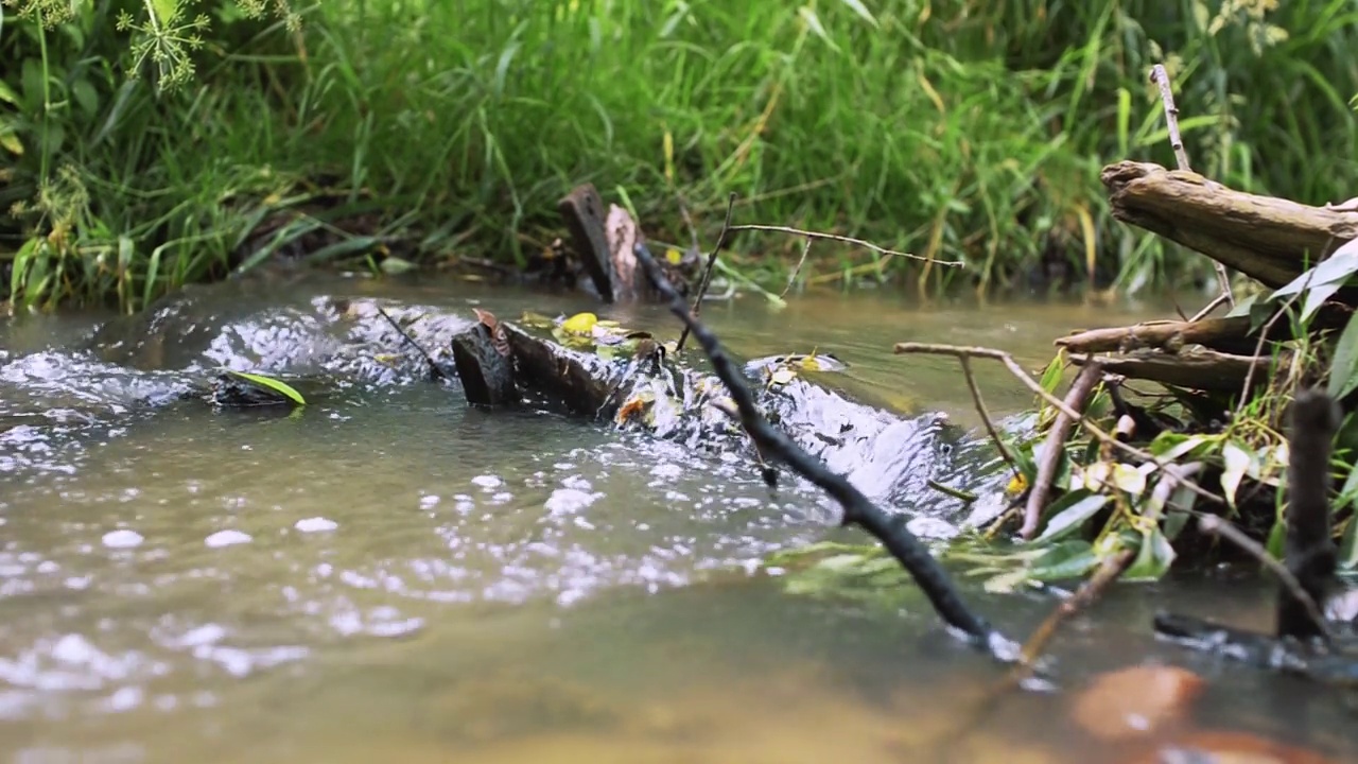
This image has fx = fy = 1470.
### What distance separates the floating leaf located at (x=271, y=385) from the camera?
1.57 metres

